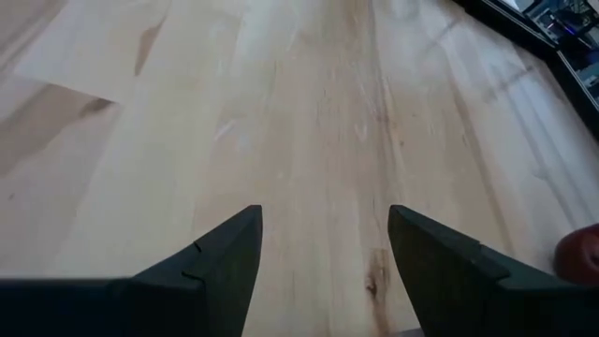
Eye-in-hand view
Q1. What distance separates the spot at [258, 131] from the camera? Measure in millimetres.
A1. 173 millimetres

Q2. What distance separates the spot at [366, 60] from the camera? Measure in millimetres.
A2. 264 millimetres

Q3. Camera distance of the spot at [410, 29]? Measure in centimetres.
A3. 34.0 centimetres

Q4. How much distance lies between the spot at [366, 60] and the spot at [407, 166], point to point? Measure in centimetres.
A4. 10.5 centimetres

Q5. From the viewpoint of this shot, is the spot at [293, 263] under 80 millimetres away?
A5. nope

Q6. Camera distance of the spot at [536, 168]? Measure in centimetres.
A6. 31.4 centimetres

